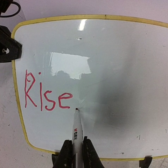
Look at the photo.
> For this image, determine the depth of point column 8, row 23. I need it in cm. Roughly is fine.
about 56 cm
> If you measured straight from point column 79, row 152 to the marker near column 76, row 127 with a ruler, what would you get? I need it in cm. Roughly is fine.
about 3 cm
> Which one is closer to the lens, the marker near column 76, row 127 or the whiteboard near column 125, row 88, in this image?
the marker
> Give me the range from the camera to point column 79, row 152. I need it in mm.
about 76 mm
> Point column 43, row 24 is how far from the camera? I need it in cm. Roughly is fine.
about 13 cm
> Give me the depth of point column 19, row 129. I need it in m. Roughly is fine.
about 0.24 m
